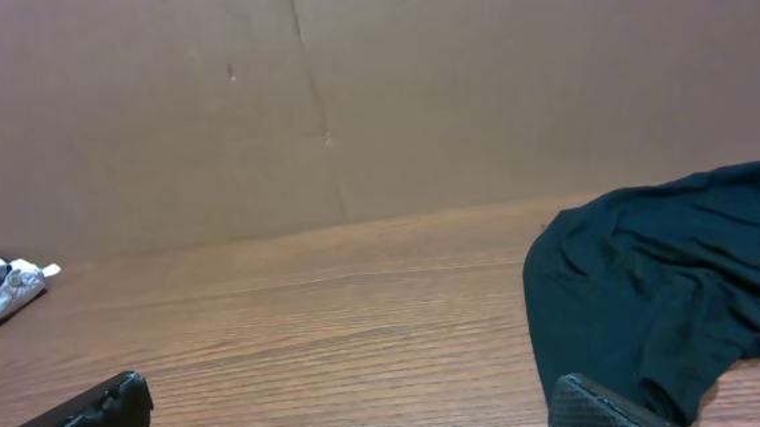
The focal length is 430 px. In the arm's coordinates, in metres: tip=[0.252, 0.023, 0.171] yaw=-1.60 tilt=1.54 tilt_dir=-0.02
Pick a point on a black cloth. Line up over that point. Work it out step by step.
Black cloth: pixel (653, 261)
Where the gripper would land: below the picture
Offset right in the picture ≈ 0.251 m
Offset up in the picture ≈ 0.279 m
Picture right, in the arm's axes = (cos(yaw), sin(yaw)) = (cos(-1.60), sin(-1.60)) = (-0.029, -1.000)
Picture up, in the arm's axes = (-sin(yaw), cos(yaw)) = (1.000, -0.029)
Move = offset right × picture right + offset up × picture up = 0.251 × (-0.029, -1.000) + 0.279 × (1.000, -0.029) = (0.272, -0.259) m
Goal = tip + move = (0.252, 0.023) + (0.272, -0.259) = (0.524, -0.236) m
Distance to move = √(0.272² + (-0.259)²) = 0.376 m
Lined up to begin with (within 0.02 m)? 0.376 ≥ 0.02, so no
